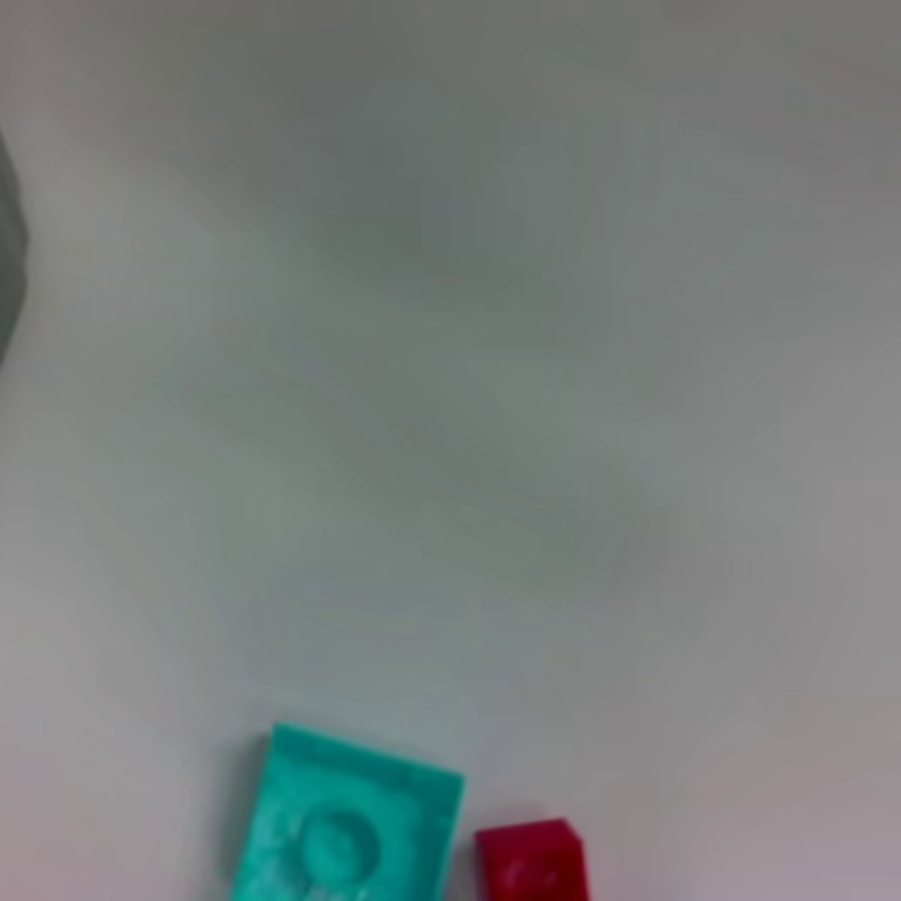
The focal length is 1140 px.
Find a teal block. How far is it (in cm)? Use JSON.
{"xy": [342, 838], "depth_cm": 18.2}
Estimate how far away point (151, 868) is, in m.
0.187
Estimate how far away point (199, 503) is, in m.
0.199
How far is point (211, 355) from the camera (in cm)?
20.4
